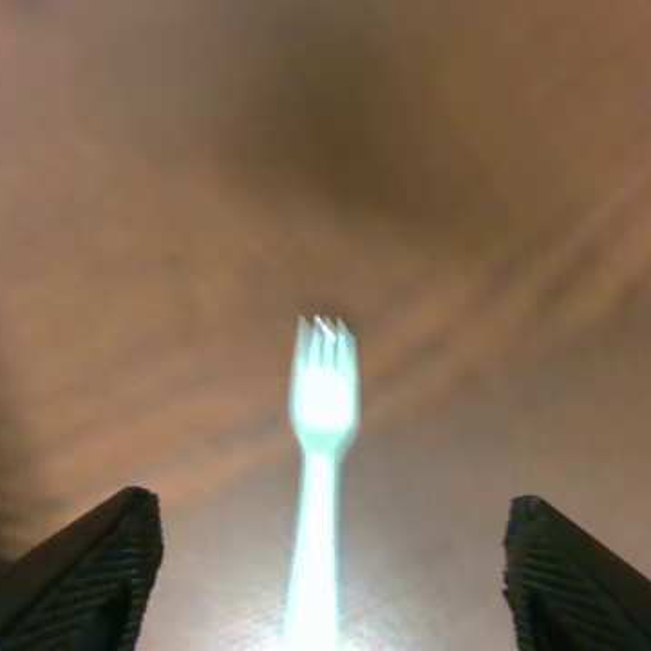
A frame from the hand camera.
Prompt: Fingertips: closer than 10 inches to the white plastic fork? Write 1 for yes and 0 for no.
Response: 1

